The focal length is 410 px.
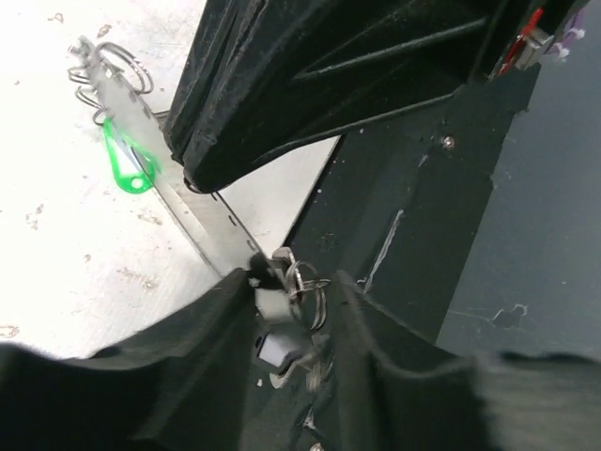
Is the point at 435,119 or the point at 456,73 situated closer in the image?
the point at 456,73

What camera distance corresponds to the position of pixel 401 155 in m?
0.304

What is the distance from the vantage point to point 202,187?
0.105 metres

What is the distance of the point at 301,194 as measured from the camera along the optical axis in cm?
27.4

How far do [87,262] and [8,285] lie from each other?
0.038 meters

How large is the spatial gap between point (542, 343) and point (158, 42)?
37.0cm

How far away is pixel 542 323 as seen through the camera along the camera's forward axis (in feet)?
1.110

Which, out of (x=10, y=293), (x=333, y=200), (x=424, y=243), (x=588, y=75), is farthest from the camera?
(x=588, y=75)

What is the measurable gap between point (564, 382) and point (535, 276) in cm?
36.0

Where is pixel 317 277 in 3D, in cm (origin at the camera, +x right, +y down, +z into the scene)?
(1.2, 3.5, 27.0)

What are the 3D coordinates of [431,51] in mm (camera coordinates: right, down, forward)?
(35, -46, 107)

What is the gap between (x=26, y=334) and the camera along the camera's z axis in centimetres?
20.8

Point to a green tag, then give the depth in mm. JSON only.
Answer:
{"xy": [130, 169], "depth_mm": 236}

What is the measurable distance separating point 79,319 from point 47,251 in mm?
40

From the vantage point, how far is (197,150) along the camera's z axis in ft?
0.316

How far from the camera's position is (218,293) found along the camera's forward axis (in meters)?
0.113

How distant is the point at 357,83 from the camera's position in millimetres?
106

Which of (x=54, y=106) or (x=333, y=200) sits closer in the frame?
(x=54, y=106)
